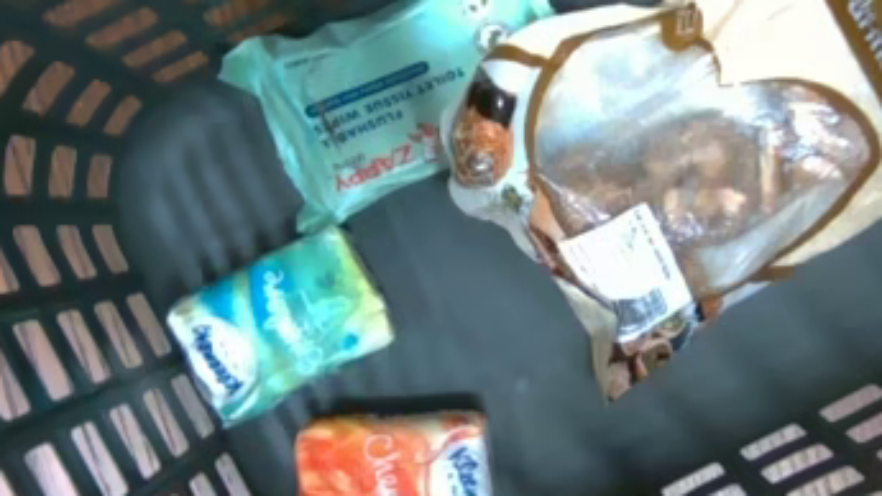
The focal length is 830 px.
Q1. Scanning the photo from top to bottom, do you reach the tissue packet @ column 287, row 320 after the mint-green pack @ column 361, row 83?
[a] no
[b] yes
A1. [b] yes

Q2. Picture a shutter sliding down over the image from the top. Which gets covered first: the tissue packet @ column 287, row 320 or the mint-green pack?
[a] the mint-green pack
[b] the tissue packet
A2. [a] the mint-green pack

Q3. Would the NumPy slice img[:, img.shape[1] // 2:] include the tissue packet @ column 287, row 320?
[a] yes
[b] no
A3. [b] no

